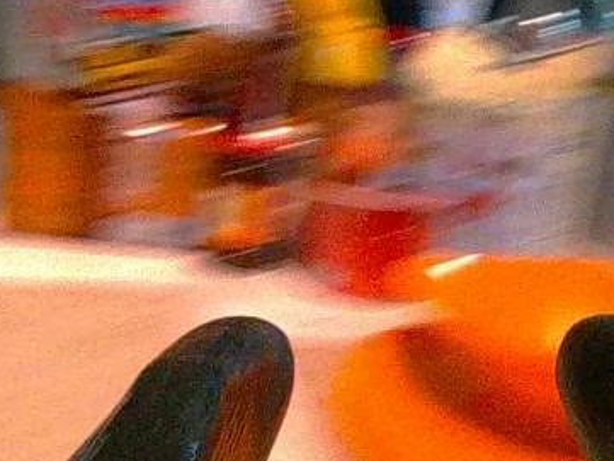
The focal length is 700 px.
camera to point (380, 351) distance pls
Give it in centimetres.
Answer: Approx. 35.7 cm.
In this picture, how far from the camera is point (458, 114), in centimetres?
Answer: Approx. 53.6 cm.
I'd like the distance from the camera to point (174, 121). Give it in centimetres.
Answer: Approx. 52.4 cm.
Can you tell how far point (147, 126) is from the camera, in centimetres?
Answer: Approx. 52.5 cm.
